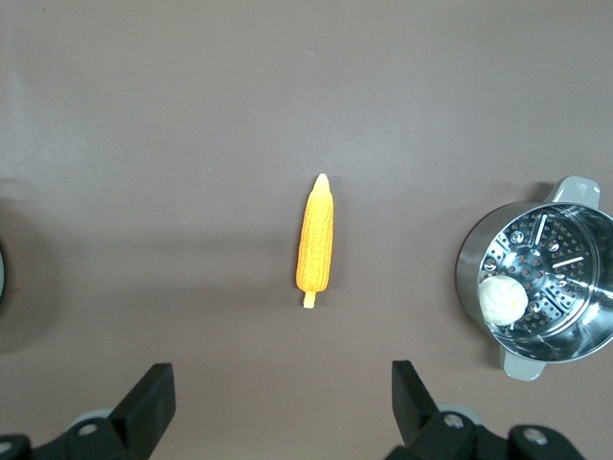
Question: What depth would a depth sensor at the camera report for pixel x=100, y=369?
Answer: 621 mm

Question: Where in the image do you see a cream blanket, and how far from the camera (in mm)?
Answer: I can't find the cream blanket in this picture.

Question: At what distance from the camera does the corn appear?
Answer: 549 mm

